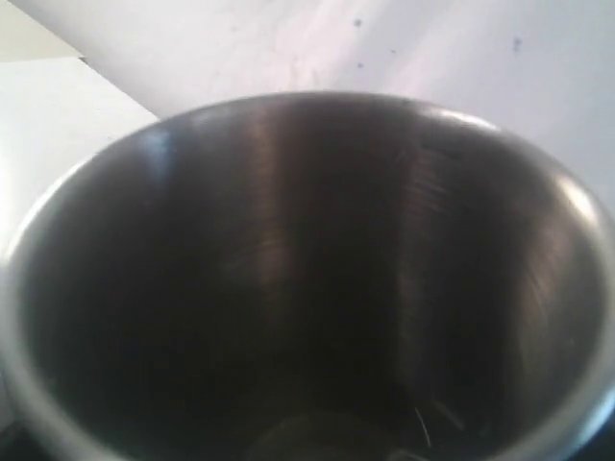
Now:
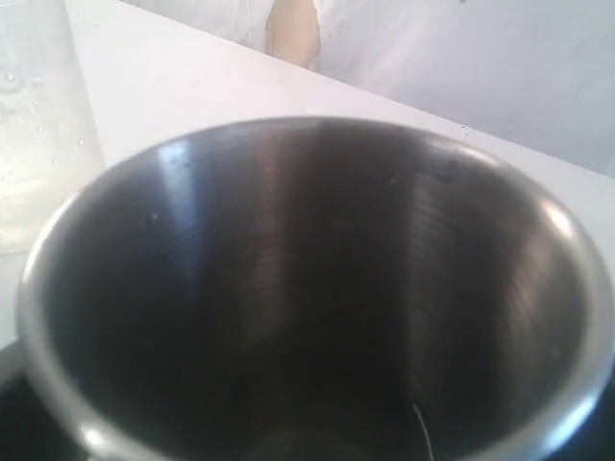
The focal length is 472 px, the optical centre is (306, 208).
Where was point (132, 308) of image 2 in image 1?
on the gripper
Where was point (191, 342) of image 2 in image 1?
on the gripper
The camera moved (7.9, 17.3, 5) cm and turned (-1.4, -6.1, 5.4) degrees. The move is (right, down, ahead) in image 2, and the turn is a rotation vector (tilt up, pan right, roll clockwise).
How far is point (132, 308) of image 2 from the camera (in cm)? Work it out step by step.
Same point in image 1: it moves with the camera, so can't triangulate
Depth ~ 9.6 cm
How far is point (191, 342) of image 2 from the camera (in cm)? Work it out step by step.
Same point in image 1: it moves with the camera, so can't triangulate
Depth ~ 11.8 cm
